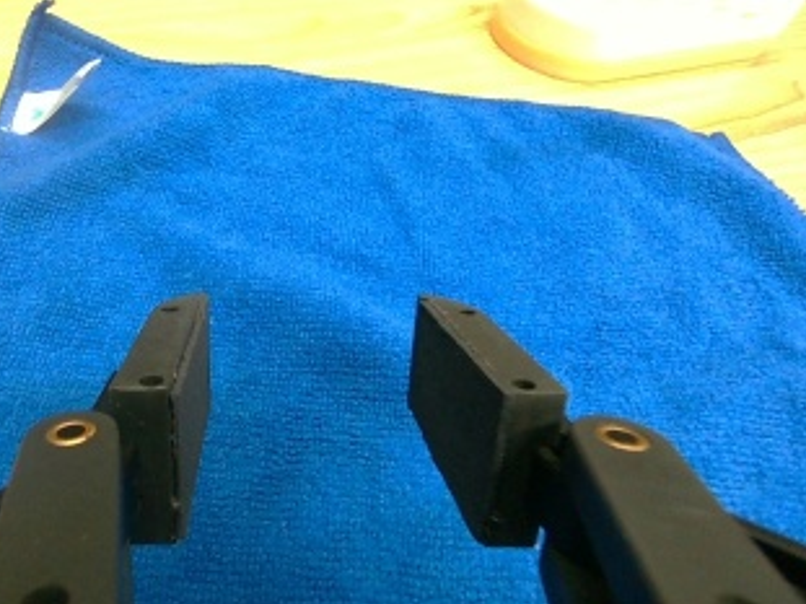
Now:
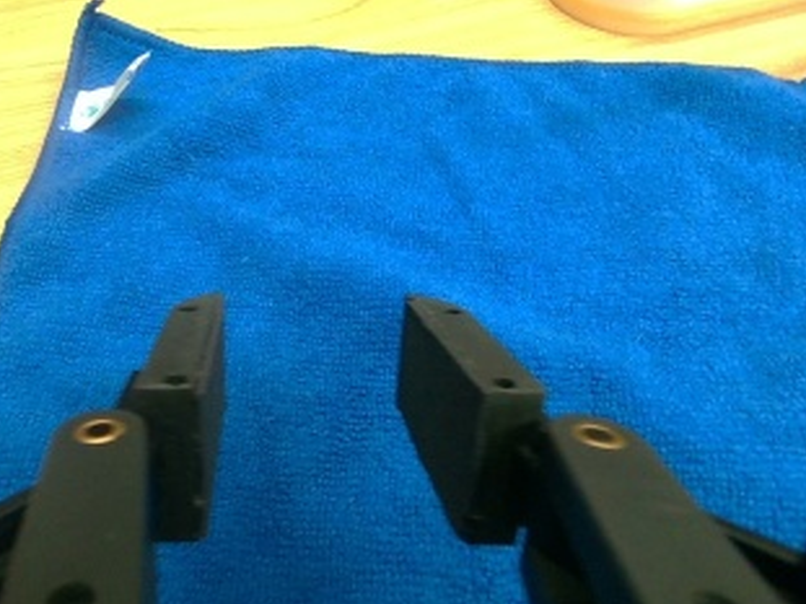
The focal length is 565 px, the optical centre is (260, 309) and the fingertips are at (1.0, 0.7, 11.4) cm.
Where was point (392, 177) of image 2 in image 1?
[338, 200]
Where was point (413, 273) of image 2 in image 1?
[354, 297]
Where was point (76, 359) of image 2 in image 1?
[4, 371]
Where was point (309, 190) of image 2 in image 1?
[256, 208]
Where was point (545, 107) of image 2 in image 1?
[486, 142]
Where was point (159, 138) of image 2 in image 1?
[105, 147]
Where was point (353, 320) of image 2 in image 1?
[294, 341]
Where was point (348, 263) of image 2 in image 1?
[291, 283]
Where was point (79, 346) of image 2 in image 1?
[8, 358]
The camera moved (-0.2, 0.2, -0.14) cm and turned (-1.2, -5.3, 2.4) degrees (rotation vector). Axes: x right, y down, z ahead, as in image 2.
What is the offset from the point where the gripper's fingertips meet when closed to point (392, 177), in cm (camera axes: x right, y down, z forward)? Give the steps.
Match in image 1: (338, 200)
Lens distortion: small
Without the rotation = (338, 200) rotated by (1.2, 5.3, -2.4) degrees = (388, 181)
Shift in x = 388 - 392 = -4 px, too small to triangulate
Depth by eye ≈ 18.9 cm
Right of the camera = (x - centre x) × depth / focal length = (392 - 260) × 18.9 / 565 = 4.4 cm
Down from the camera = (y - centre y) × depth / focal length = (177 - 309) × 18.9 / 565 = -4.4 cm
Offset = (right, down, depth) - fingertips = (4.4, -4.4, 18.9) - (1.0, 0.7, 11.4) = (3.4, -5.1, 7.5) cm
Between the fingers? no
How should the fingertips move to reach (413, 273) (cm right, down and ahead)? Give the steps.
Match in image 1: (354, 297)
Lens distortion: small
Without the rotation = (354, 297) rotated by (1.2, 5.3, -2.4) degrees = (408, 280)
Shift in y = 280 - 273 = 7 px, too small to triangulate
Depth by eye ≈ 16.4 cm
Right of the camera = (x - centre x) × depth / focal length = (413 - 260) × 16.4 / 565 = 4.4 cm
Down from the camera = (y - centre y) × depth / focal length = (273 - 309) × 16.4 / 565 = -1.0 cm
Offset = (right, down, depth) - fingertips = (4.4, -1.0, 16.4) - (1.0, 0.7, 11.4) = (3.4, -1.7, 5.0) cm
Between the fingers? no
